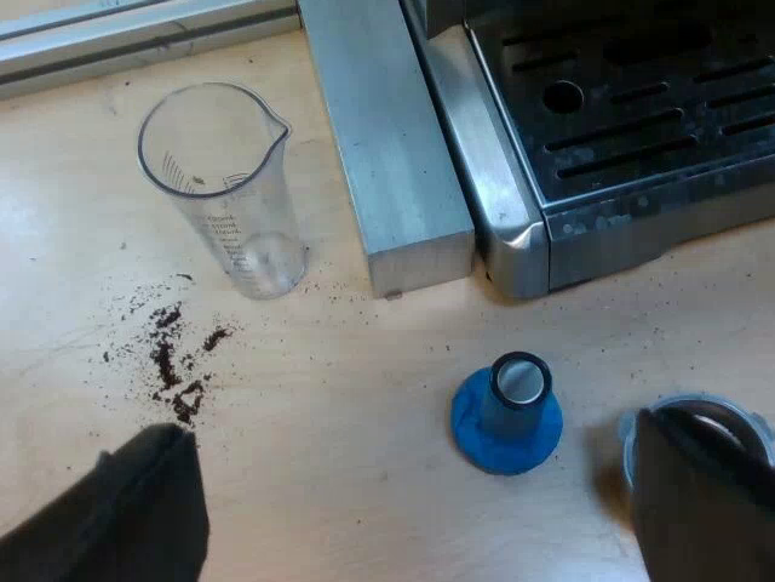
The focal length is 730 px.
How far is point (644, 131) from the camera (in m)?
0.340
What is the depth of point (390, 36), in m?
0.374
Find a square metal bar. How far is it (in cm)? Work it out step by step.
Position in the image: (388, 146)
Edge pixels: (337, 150), (437, 124)
Size in the image = √((437 - 337)² + (150 - 124)²) = 103 px
Real size ≈ 5.0 cm
Depth = focal length · real size / size in the image = 730 · 5.0 / 103 = 35.4 cm
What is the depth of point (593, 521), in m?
0.327
